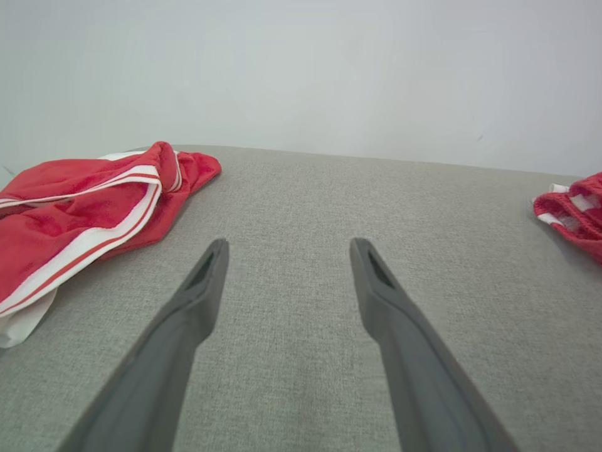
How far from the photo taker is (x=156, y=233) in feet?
0.740

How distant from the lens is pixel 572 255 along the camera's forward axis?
246 mm

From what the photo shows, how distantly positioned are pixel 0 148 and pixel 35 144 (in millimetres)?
93

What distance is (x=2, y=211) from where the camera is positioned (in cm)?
17.6

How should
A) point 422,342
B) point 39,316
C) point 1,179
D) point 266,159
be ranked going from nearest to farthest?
point 422,342
point 39,316
point 266,159
point 1,179

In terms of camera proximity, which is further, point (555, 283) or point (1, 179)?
point (1, 179)

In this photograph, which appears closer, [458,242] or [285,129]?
[458,242]

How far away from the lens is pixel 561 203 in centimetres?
26.5

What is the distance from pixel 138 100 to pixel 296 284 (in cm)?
52.8

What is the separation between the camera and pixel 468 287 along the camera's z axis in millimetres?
214

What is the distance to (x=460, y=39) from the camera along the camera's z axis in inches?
18.82

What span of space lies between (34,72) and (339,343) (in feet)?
2.362

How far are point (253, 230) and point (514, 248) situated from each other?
0.209 metres

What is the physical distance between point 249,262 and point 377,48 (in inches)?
17.48

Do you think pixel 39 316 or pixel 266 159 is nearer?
pixel 39 316

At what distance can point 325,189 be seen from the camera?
0.315m

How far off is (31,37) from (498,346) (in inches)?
30.95

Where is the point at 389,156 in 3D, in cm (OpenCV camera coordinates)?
(16.8, -13.4, 59.2)

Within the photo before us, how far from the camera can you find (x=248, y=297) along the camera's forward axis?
0.196 metres

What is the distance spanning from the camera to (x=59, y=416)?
13.9 cm

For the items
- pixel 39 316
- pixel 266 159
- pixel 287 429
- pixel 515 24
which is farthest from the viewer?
pixel 515 24

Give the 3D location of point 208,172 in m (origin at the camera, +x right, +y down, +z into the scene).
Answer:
(-0.095, -0.055, 0.308)

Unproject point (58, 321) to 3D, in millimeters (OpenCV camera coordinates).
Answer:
(-147, 58, 177)
